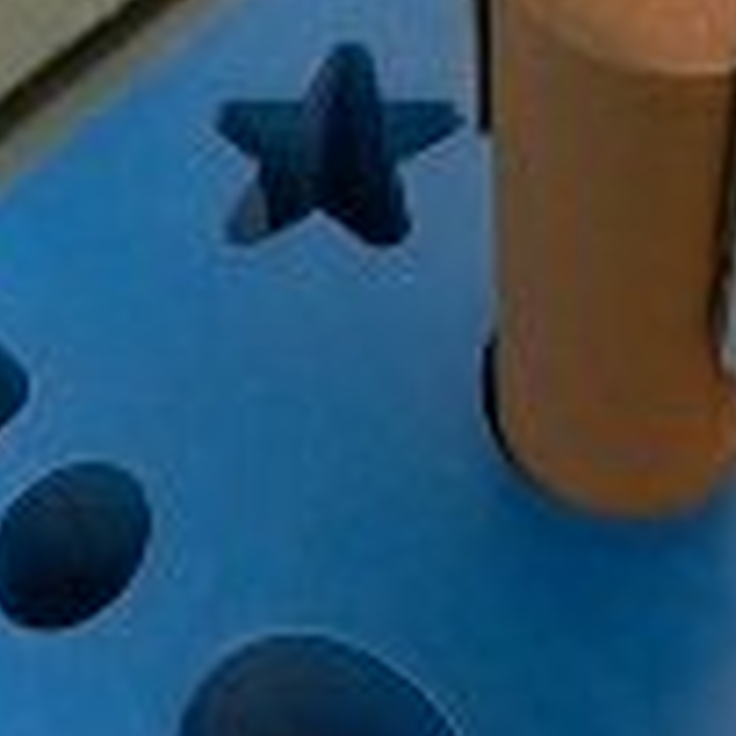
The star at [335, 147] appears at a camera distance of 23 cm.
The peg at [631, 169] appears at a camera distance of 12 cm.
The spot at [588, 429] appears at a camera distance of 15 cm.
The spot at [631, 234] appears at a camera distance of 13 cm.
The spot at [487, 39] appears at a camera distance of 15 cm.
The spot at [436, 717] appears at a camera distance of 15 cm.
